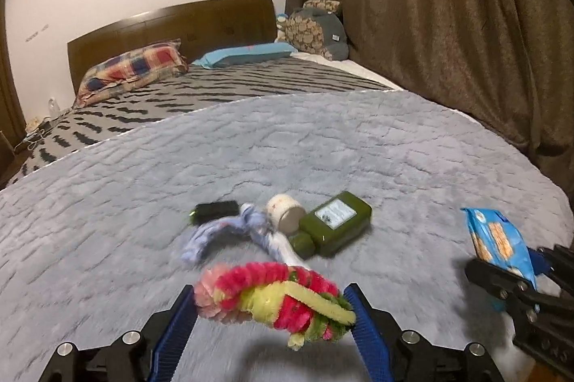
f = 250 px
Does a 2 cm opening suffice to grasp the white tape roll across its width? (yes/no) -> no
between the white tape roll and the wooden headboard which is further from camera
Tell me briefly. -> The wooden headboard, I'd say.
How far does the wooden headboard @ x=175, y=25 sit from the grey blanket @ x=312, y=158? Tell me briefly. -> That's roughly 158.5 cm.
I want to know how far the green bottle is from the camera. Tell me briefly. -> The green bottle sits about 21.1 cm away.
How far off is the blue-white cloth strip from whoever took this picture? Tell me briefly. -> Roughly 21.1 cm from the viewpoint.
